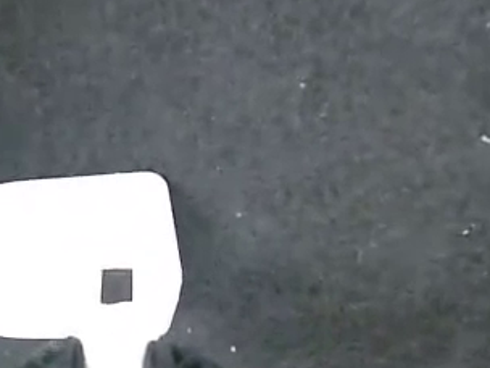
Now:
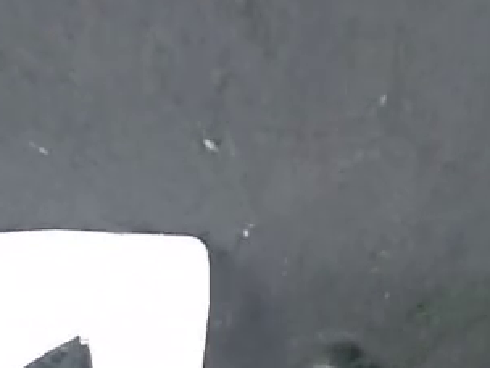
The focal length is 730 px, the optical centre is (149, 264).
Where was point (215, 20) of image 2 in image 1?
out of view
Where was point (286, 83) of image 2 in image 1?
out of view
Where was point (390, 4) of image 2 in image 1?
out of view
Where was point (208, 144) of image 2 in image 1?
[483, 132]
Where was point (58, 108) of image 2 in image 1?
[347, 45]
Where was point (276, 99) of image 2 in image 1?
out of view
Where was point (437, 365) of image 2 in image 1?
out of view
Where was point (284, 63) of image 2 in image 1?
out of view
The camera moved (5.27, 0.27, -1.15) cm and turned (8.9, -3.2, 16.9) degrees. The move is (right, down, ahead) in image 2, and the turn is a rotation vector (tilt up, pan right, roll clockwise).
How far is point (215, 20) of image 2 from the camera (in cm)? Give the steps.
Same point in image 1: out of view, so can't triangulate
Depth ≈ 14.2 cm
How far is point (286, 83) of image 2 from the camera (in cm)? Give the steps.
Same point in image 1: out of view, so can't triangulate
Depth ≈ 14.7 cm
